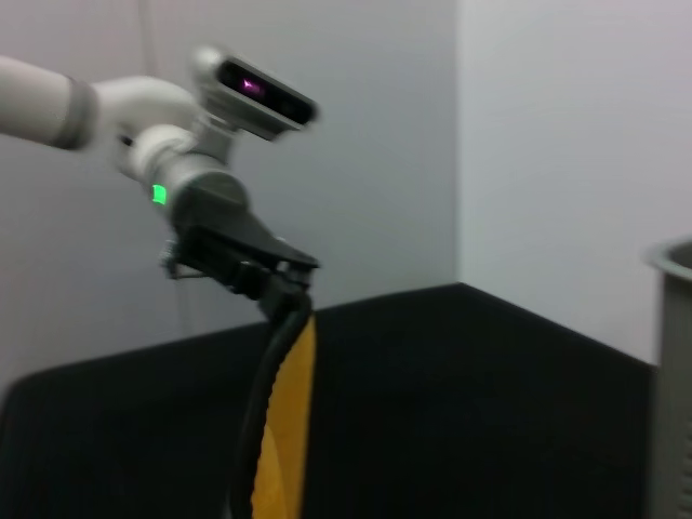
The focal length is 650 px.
Between the point at <366, 375> and the point at <390, 70>, which is nearer the lens? Answer in JSON.
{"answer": "point at <366, 375>"}
Between the point at <604, 491> and the point at <556, 170>, which is nearer the lens? Answer in JSON.
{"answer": "point at <604, 491>"}
Between the point at <97, 327> and the point at <663, 382>, which is nearer the lens? Answer in JSON.
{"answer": "point at <663, 382>"}
distance camera the point at <317, 127>
Give it in millimeters. Answer in JSON.
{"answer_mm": 825}
